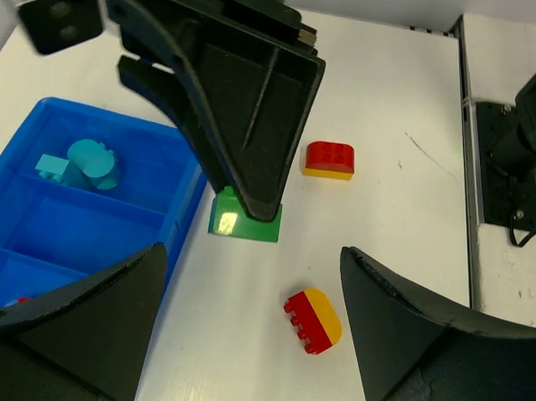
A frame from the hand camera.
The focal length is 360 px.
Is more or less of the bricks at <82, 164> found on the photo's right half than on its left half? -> Less
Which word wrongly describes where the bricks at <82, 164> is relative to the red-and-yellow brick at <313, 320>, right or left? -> Right
